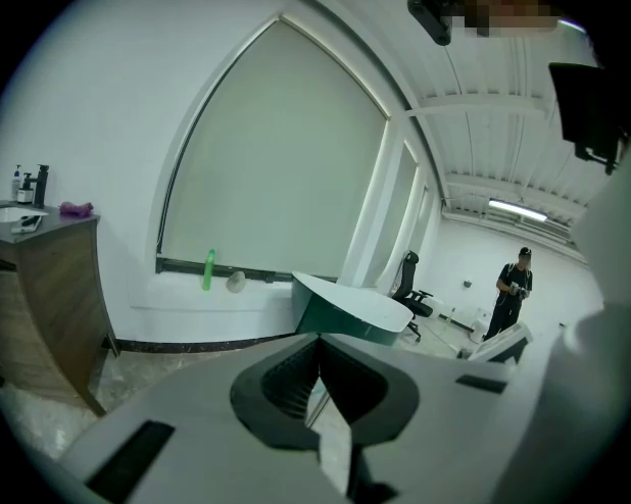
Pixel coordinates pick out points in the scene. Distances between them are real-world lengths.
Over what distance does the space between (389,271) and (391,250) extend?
1.083ft

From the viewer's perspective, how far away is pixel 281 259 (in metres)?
1.165

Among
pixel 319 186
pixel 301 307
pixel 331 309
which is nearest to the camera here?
pixel 331 309

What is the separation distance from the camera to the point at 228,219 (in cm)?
86.4

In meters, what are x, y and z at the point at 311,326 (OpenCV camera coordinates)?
(-0.017, 0.342, 0.658)

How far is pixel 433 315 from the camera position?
120.25 inches

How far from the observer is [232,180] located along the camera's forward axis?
81.2 centimetres

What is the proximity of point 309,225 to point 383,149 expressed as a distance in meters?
1.273

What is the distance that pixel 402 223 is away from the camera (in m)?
2.182

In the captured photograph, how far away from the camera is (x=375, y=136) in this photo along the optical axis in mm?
1408

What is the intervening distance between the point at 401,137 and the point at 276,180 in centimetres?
163.3

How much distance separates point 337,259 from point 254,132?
4.178 feet

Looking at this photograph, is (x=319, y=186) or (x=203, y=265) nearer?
(x=203, y=265)

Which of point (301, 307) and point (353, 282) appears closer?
point (301, 307)

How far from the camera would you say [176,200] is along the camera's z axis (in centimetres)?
65.5

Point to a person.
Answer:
[515, 290]

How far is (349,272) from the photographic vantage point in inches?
62.42

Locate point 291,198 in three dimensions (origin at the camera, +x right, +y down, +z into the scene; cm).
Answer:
(-17.3, -38.9, 107.9)
